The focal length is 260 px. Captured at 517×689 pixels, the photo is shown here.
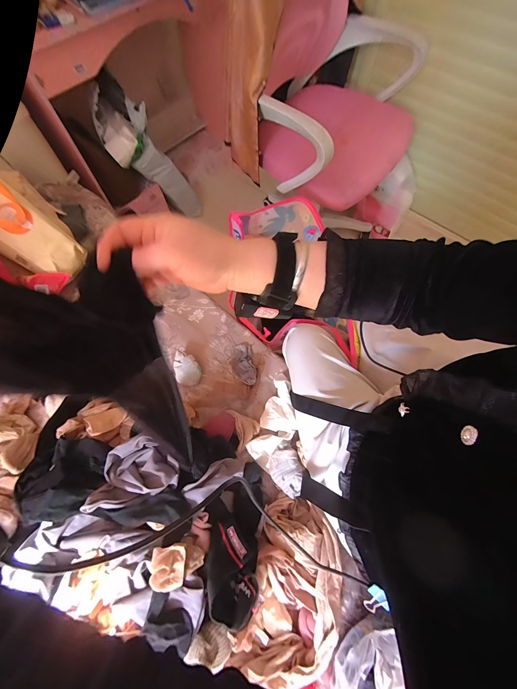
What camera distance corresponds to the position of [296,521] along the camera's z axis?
18.50 inches

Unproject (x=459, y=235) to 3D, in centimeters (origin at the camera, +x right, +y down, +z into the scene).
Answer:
(89.1, -48.0, 115.9)

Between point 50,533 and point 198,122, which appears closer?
point 50,533

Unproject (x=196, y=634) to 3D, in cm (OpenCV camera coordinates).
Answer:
(-8.5, 40.0, 36.2)

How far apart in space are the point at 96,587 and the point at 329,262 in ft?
1.949

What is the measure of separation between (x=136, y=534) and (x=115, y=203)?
45.80 inches

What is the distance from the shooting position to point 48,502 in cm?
40.7

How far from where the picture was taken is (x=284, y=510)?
50.0cm

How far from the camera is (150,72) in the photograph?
1.218 m

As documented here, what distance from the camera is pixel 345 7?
2.498ft

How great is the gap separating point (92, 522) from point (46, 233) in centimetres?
65.0

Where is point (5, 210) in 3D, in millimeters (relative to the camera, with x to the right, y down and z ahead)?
(-572, -304, 592)

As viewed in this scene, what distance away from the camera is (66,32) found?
690mm

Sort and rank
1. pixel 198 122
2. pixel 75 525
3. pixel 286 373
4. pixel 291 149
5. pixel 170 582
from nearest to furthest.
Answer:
pixel 170 582 → pixel 75 525 → pixel 286 373 → pixel 291 149 → pixel 198 122

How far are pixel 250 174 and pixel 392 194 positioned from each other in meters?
0.598

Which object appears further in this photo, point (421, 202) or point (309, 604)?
point (421, 202)

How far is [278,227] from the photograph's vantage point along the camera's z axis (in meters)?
0.873

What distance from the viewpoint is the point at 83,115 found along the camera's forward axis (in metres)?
0.983

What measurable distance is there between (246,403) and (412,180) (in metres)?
1.126

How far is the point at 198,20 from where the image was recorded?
1.026m

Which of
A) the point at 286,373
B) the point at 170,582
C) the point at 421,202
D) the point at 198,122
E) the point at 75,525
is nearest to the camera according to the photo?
the point at 170,582

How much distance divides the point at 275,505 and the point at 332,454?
16.2 centimetres

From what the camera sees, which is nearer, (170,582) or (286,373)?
(170,582)
